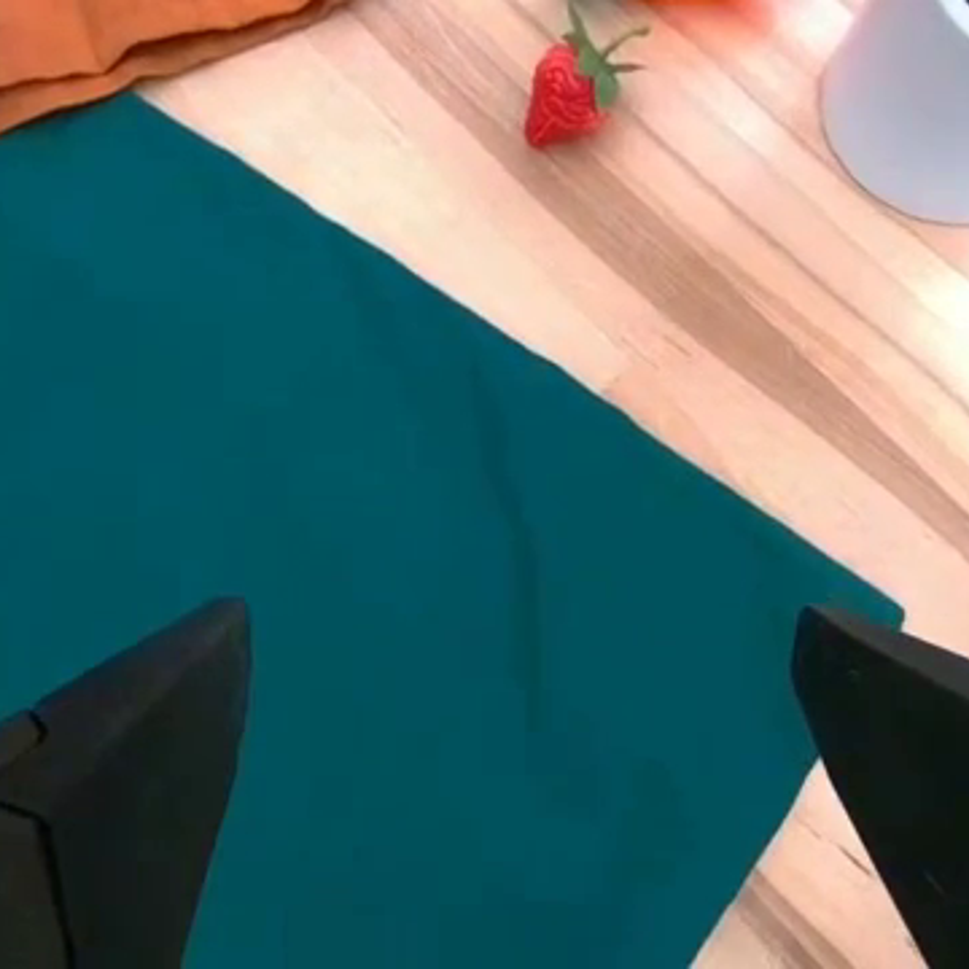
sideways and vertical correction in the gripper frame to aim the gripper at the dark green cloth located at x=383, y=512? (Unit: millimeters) Left by 27 millimeters / down by 53 millimeters.
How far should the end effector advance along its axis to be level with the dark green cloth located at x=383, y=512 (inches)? 6.9 inches.
